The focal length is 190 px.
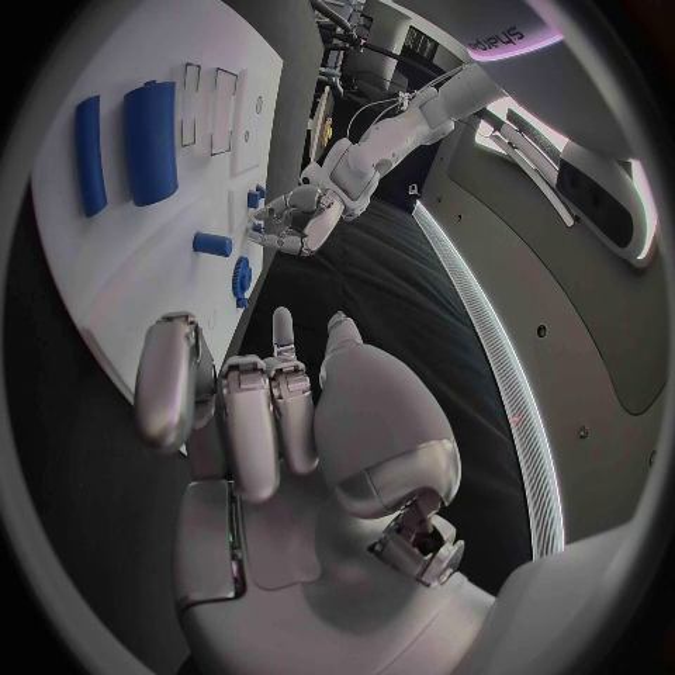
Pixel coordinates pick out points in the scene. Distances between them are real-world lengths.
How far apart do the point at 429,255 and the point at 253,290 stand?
208.3cm

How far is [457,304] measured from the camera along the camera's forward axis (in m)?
1.50

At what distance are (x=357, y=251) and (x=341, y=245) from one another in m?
0.14

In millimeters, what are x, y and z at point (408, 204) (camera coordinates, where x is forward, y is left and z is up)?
(2702, -1245, 1763)

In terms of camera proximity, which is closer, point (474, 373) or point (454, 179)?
point (474, 373)

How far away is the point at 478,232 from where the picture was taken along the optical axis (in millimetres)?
1502

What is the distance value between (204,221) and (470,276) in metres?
2.12

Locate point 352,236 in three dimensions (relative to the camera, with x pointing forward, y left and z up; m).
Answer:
(1.467, -0.156, 0.661)

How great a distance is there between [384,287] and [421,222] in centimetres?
207.0

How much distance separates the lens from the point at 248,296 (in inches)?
15.38

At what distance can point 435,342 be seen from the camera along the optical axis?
106.8cm

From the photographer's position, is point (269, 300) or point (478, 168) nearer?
point (269, 300)

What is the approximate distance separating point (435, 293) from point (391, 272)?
435 millimetres

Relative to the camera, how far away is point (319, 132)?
3.942 feet

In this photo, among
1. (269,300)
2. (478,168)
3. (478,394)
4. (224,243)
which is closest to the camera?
(224,243)

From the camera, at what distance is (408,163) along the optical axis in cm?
238.1

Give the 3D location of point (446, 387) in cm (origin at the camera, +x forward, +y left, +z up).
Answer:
(88.9, -60.2, -21.3)

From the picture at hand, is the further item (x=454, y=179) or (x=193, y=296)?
(x=454, y=179)

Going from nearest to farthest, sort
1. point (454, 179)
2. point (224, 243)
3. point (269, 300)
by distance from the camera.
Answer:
point (224, 243)
point (269, 300)
point (454, 179)

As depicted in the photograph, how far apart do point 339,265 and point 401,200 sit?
2327mm

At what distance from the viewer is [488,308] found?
4.365 feet

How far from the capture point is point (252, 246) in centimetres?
35.5

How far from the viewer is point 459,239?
1.80 m
